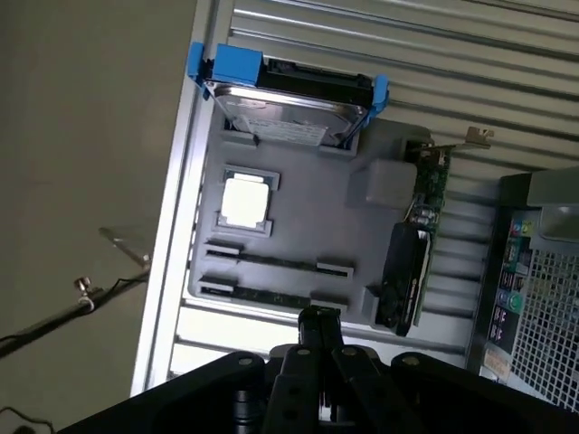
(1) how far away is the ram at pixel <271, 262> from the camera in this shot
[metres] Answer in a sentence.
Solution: The ram at pixel <271, 262> sits 0.344 metres from the camera.
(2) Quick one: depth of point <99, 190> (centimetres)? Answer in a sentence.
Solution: Measured from the camera, point <99, 190> is 119.5 centimetres away.
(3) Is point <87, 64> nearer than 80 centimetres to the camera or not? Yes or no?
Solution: no
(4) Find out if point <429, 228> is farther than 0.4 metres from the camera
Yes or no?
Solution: no
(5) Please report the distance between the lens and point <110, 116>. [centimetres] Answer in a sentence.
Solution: From the lens, point <110, 116> is about 119.1 centimetres away.
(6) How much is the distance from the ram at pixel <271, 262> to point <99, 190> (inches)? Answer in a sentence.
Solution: The distance of the ram at pixel <271, 262> from point <99, 190> is about 41.9 inches.
